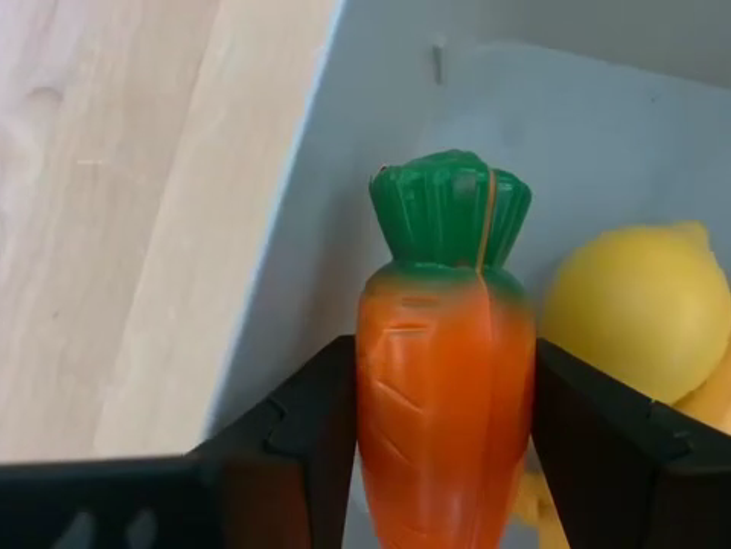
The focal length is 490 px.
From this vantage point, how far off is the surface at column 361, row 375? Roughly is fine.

roughly 90 mm

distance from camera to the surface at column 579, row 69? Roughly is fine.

roughly 150 mm

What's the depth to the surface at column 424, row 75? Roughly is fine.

roughly 148 mm

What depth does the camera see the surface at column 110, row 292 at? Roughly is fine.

roughly 174 mm

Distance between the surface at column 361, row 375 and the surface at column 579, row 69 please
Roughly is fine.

roughly 123 mm

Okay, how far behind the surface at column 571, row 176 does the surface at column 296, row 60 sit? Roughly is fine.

roughly 24 mm

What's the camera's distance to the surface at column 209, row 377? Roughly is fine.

roughly 165 mm

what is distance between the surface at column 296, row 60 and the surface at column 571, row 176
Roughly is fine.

roughly 100 mm

